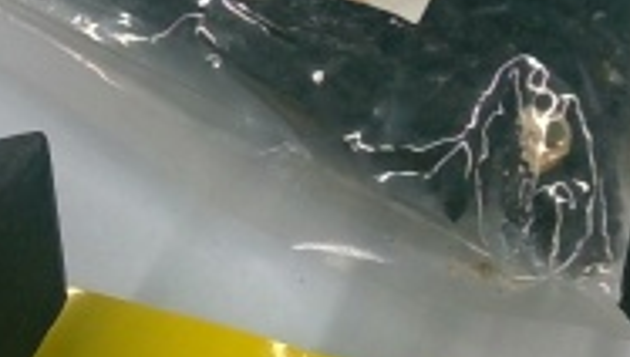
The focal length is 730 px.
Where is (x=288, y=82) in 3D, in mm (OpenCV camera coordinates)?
(-5, -19, 147)

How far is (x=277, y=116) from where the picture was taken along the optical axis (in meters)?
0.148

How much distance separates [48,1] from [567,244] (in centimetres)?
11.8

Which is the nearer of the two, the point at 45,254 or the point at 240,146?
the point at 45,254

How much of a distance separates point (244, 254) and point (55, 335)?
42mm

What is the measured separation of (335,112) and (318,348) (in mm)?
47

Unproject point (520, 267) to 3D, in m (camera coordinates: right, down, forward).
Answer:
(0.042, 0.018, 0.149)

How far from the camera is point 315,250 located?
0.140 m

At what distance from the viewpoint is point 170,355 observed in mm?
106

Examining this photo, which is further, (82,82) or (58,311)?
(82,82)

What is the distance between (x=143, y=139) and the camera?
0.470ft

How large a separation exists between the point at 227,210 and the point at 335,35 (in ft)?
0.138

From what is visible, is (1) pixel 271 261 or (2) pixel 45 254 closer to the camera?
(2) pixel 45 254

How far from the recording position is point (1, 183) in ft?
0.265

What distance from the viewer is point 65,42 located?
151 millimetres

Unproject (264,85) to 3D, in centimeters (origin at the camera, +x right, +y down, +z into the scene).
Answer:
(-1.0, -1.8, 14.7)

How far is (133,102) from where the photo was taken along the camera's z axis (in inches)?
5.79

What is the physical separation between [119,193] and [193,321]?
36 mm

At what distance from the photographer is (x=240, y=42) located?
0.147 metres

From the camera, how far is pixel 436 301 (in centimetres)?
14.1

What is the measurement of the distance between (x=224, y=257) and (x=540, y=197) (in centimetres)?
6.7
